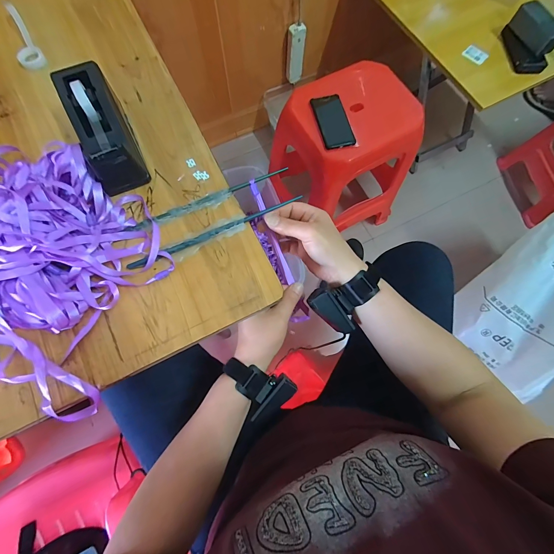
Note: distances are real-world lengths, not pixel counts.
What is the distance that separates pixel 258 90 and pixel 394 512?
4.253 feet

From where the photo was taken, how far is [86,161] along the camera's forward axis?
345 mm

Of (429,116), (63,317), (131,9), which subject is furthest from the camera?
(429,116)

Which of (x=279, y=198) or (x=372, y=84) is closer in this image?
(x=372, y=84)

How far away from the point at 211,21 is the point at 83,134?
0.76m

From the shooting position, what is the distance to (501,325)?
836 mm

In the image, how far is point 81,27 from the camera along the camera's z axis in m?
0.47

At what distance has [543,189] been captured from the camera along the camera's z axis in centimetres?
114.5

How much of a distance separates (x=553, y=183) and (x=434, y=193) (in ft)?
1.40

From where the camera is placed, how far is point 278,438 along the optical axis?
402 mm

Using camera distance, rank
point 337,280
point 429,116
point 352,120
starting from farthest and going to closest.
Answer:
point 429,116
point 352,120
point 337,280

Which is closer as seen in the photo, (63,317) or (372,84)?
(63,317)

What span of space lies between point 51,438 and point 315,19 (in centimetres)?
170.8

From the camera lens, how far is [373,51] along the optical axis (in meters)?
1.16

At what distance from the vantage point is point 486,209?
128.5cm

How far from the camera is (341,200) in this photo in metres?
1.26

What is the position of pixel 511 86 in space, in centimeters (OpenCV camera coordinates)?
(68.4, -55.6, 84.0)

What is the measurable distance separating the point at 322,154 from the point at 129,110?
1.428 ft

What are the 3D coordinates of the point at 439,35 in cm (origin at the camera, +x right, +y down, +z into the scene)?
(53.4, -79.4, 94.5)

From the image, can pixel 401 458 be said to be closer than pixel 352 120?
Yes

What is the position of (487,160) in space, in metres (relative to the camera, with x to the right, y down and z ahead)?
(0.937, -0.519, 1.278)

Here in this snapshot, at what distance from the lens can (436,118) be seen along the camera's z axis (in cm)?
138.9

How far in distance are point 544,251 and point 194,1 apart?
113.0 cm
